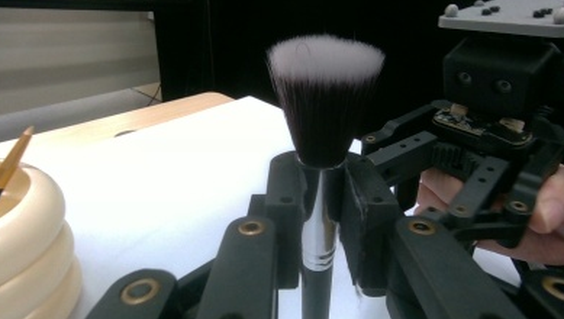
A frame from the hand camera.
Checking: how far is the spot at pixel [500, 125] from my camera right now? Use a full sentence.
The spot at pixel [500, 125] is at a depth of 159 mm.
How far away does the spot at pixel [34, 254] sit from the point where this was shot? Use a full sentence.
Seen from the camera, the spot at pixel [34, 254] lies at a depth of 169 mm.
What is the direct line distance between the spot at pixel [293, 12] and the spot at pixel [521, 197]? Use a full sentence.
The distance from the spot at pixel [293, 12] to the spot at pixel [521, 197] is 1148 mm.
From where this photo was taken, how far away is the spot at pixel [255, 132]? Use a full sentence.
The spot at pixel [255, 132] lies at roughly 504 mm from the camera.
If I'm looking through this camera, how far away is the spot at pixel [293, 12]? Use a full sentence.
The estimated depth of the spot at pixel [293, 12] from the camera is 1134 mm.
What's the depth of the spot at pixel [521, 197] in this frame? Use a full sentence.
In camera coordinates, the spot at pixel [521, 197] has a depth of 127 mm.
